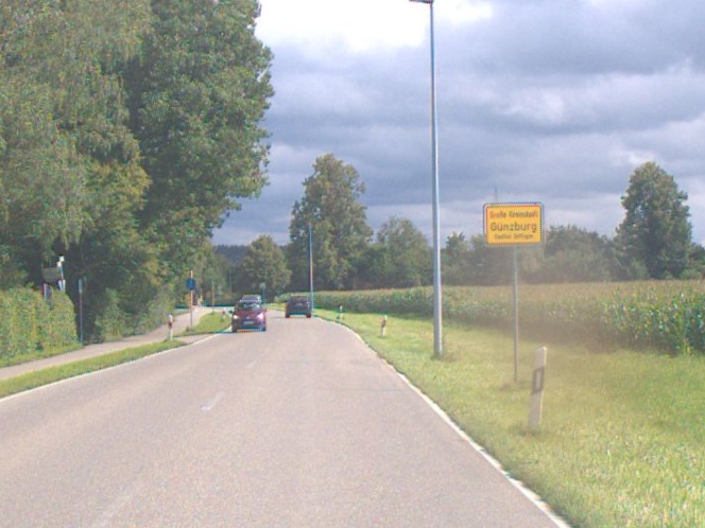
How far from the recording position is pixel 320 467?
14860 millimetres

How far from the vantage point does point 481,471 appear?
14.9 metres

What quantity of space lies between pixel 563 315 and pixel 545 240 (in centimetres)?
3349

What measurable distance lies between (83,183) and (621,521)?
54365mm

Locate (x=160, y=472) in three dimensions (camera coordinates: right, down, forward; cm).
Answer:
(-161, 167, 1437)

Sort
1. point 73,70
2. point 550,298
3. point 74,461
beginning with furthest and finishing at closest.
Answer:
point 550,298, point 73,70, point 74,461

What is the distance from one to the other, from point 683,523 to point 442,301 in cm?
2838

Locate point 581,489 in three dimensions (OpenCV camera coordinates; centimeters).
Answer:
(169, 158, 1262)

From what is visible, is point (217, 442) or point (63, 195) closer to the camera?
point (217, 442)

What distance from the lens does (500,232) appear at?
27.7 m

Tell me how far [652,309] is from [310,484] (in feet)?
116

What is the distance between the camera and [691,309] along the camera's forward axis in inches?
1807

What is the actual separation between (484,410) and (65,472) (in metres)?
7.77

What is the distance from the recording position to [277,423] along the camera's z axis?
19.8 m

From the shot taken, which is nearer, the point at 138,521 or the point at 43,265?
the point at 138,521

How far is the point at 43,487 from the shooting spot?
13304 mm

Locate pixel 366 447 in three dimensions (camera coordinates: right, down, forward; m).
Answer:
(0.14, 1.74, 16.96)

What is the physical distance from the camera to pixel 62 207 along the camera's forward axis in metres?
63.7

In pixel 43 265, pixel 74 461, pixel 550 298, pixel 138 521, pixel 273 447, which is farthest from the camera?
pixel 43 265

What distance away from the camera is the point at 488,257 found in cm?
2768

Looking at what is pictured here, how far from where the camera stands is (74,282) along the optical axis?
261 feet

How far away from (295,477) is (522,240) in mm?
14133

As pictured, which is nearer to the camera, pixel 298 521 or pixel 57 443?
pixel 298 521
